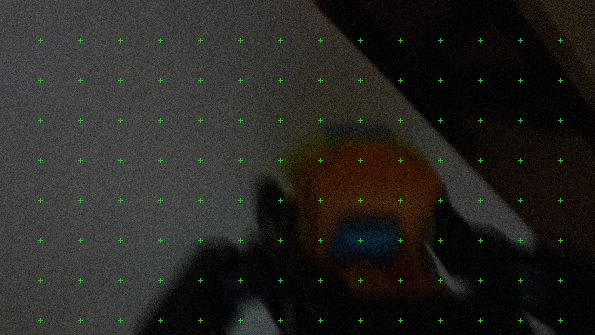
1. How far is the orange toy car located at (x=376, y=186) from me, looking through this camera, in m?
0.133 metres
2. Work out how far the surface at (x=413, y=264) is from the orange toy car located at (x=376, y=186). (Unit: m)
0.038 metres
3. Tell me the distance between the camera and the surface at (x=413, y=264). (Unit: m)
0.142 metres
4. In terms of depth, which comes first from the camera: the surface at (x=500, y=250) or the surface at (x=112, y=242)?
the surface at (x=500, y=250)
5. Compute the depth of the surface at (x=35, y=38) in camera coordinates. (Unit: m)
0.182 metres
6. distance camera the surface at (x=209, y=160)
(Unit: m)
0.209 metres
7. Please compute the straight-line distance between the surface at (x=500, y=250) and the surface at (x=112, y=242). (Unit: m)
0.215 metres
